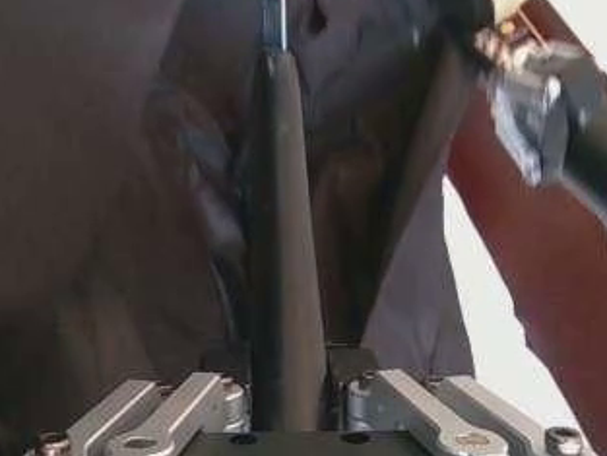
Prompt: quick q: the spot at 567,262 under 400 cm from the cam?
(A) Yes (B) No
Response: (A) Yes

Prompt: hey which is further back, the spot at 569,367 or the spot at 534,130
(A) the spot at 534,130 (B) the spot at 569,367
Response: (B) the spot at 569,367

Prompt: Give the depth of the spot at 507,70 relative to the camera.
(A) 75 cm (B) 46 cm
Response: (B) 46 cm

Prompt: What's the camera depth reading for the spot at 557,210?
(A) 379 cm (B) 204 cm
Response: (B) 204 cm

